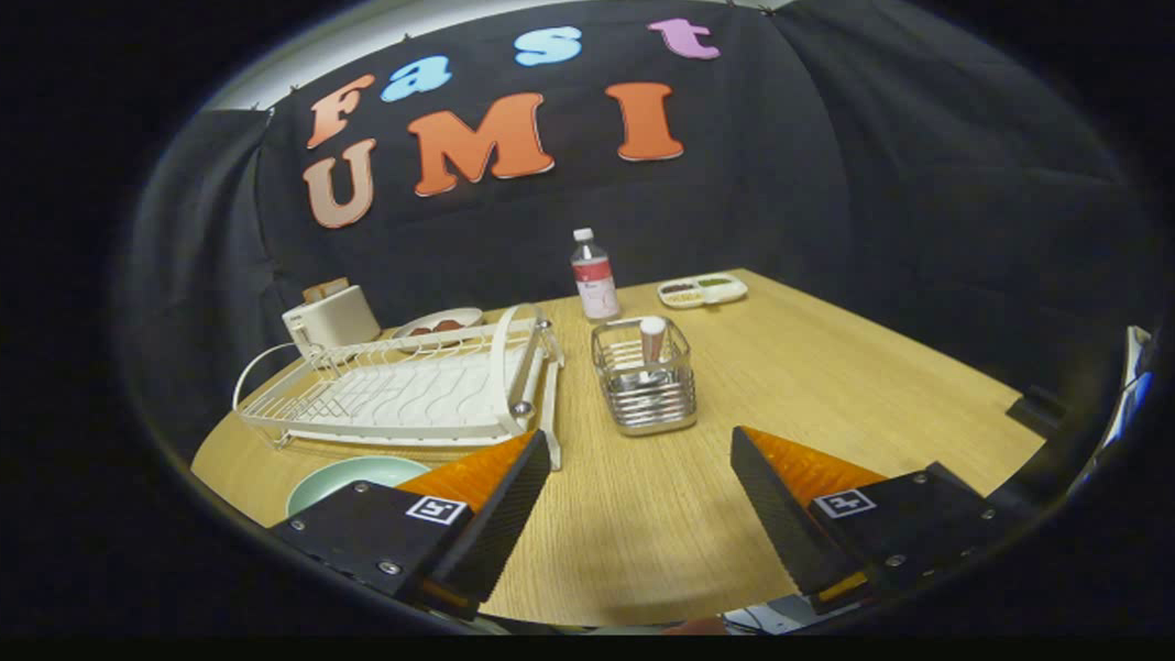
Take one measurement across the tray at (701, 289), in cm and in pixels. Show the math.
Physical size ≈ 16.5 cm
Opposite edges: (658, 296), (746, 285)
Size in pixels = sqrt((746 - 658)^2 + (296 - 285)^2) = 89 px
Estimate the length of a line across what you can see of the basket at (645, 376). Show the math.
Physical size ≈ 7.6 cm
Opposite edges: (599, 381), (691, 369)
Size in pixels = sqrt((691 - 599)^2 + (381 - 369)^2) = 93 px
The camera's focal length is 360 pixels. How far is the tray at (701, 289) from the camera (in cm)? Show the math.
Depth = focal length * physical size / size in pixels = 360 * 16.5 / 89 = 66.7 cm
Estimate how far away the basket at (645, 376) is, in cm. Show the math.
Depth = focal length * physical size / size in pixels = 360 * 7.6 / 93 = 29.4 cm
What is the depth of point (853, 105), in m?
0.617
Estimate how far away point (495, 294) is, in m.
0.817
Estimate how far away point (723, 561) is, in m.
0.151
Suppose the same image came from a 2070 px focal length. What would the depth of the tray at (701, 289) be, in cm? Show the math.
Depth = focal length * physical size / size in pixels = 2070 * 16.5 / 89 = 383.8 cm
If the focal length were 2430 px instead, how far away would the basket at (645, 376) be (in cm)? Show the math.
Depth = focal length * physical size / size in pixels = 2430 * 7.6 / 93 = 198.6 cm
